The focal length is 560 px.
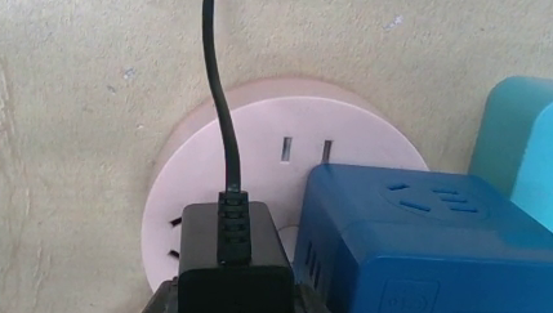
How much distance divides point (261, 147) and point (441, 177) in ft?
0.199

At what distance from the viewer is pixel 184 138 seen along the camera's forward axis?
181 millimetres

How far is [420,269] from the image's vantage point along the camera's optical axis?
13.3 cm

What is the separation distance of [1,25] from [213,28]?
0.068 m

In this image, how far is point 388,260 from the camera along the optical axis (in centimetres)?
13.2

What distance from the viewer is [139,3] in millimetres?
184

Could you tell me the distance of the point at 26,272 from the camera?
20.8 centimetres

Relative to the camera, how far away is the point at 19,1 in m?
0.179

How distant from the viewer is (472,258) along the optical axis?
13.4cm

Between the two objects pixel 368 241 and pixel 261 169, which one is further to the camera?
pixel 261 169

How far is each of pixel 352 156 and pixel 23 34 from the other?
0.116 metres

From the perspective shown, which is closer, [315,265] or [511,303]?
[511,303]

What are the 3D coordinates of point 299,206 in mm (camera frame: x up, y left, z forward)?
(-18, -8, 194)

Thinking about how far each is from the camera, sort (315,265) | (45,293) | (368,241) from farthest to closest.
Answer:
(45,293) → (315,265) → (368,241)

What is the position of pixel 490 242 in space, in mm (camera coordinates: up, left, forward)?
(-22, -54, 144)

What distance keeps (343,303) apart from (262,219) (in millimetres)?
30

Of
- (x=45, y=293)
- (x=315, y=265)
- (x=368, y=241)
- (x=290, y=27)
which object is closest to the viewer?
(x=368, y=241)

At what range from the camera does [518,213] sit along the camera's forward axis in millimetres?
166

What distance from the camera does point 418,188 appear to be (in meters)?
0.176

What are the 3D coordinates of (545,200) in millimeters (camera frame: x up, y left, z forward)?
(-15, -89, 188)

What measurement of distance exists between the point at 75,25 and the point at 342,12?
0.088 m

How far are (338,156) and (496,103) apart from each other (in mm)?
60
